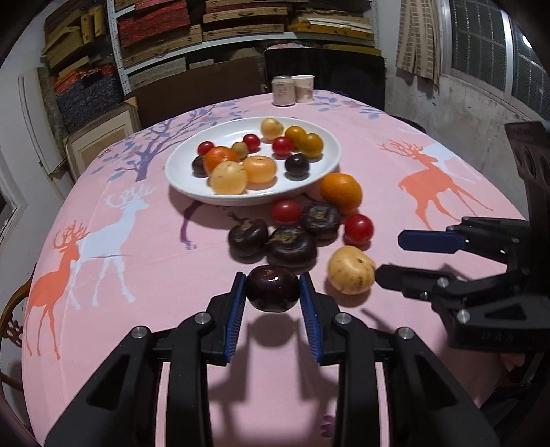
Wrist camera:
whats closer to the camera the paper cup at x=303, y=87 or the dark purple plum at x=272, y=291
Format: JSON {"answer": "dark purple plum"}
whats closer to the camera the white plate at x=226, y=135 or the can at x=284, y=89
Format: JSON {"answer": "white plate"}
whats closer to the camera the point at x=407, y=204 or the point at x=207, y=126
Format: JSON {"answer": "point at x=407, y=204"}
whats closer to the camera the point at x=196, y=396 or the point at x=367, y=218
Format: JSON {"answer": "point at x=196, y=396"}
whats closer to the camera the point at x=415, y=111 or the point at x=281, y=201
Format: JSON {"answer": "point at x=281, y=201"}
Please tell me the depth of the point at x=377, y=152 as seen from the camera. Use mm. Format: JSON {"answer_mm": 323}
